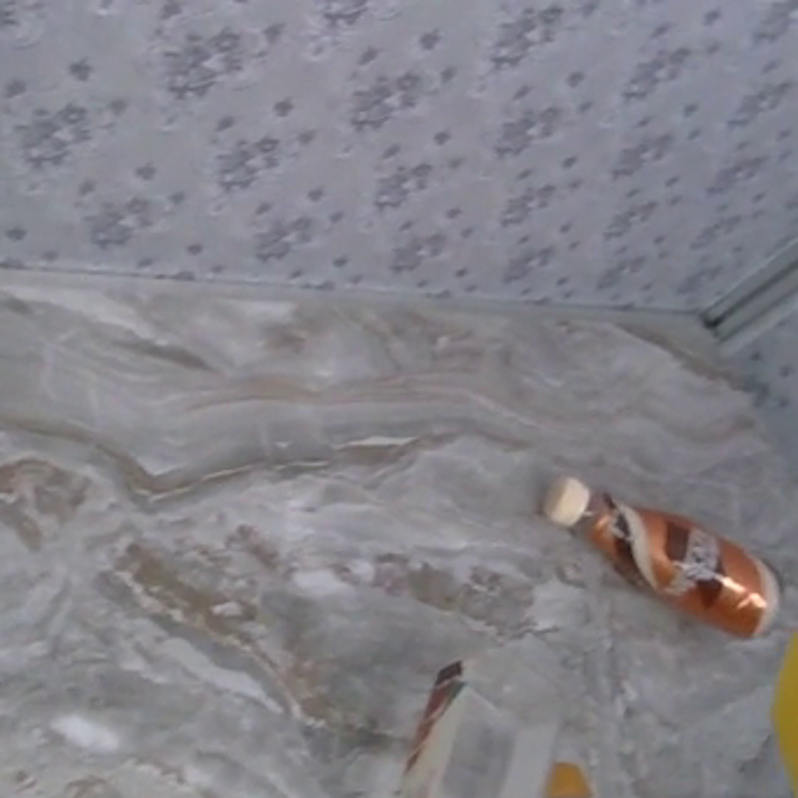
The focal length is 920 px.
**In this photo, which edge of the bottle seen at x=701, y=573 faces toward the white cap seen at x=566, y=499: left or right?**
left

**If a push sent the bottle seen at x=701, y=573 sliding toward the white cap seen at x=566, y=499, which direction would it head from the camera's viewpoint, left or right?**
left

